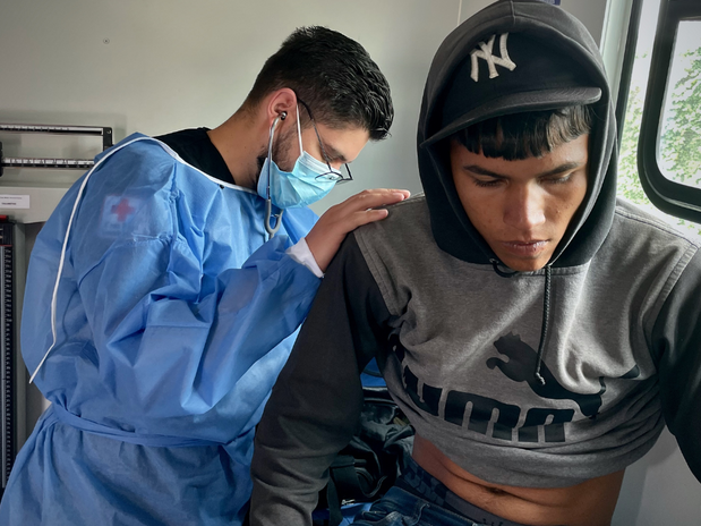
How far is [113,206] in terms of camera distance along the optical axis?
4.73ft

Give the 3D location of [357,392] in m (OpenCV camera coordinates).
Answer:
(0.01, 0.24, 1.16)

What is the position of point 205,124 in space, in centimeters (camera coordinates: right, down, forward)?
(-58, -56, 249)

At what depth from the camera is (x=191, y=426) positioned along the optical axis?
1.40m

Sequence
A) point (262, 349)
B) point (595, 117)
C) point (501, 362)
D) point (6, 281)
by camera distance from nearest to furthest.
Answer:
1. point (595, 117)
2. point (501, 362)
3. point (262, 349)
4. point (6, 281)

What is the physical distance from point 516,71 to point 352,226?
1.46 feet

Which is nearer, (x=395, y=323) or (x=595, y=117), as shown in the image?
(x=595, y=117)

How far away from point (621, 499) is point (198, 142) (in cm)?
145

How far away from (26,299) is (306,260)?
32.6 inches

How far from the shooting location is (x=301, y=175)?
5.60 feet

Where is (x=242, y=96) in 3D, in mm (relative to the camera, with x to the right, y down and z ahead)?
(-429, -663, 2485)

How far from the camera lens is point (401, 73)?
8.39ft

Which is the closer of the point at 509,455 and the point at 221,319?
the point at 509,455

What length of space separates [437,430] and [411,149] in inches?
66.2

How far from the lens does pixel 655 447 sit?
1.35 meters

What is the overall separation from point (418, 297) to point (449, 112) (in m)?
0.34

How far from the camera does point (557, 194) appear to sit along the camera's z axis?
933mm

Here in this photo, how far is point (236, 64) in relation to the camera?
2.45 m

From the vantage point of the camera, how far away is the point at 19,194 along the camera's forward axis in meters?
2.32

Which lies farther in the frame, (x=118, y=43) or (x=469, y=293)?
(x=118, y=43)

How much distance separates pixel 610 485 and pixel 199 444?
912 millimetres

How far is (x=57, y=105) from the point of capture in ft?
7.81

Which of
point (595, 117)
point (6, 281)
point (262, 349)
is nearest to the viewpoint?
point (595, 117)
